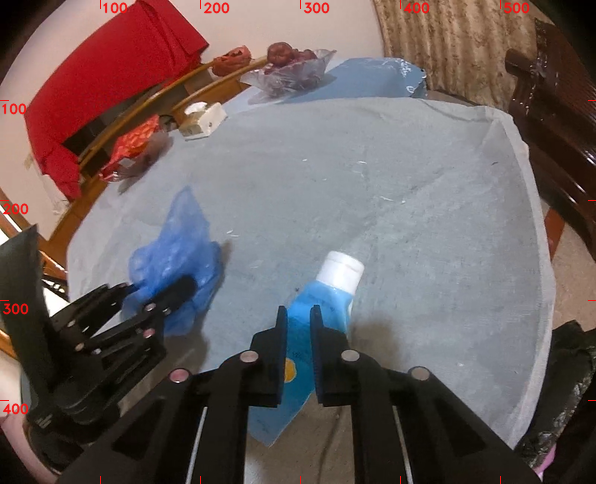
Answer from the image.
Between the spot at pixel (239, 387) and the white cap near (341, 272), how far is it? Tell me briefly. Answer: I get 96 mm.
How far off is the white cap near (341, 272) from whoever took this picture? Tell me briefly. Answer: It's 141 mm away.
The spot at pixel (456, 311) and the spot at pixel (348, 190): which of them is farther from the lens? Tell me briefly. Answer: Looks like the spot at pixel (348, 190).
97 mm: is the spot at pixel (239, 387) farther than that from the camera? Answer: no
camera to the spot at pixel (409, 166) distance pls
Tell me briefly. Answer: Roughly 206 mm.
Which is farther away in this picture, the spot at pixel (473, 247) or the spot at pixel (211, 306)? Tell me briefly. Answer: That would be the spot at pixel (211, 306).
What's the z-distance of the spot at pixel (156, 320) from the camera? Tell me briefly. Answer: It's 122 mm away.
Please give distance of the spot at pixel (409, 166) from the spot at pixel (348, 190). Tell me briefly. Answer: approx 74 mm
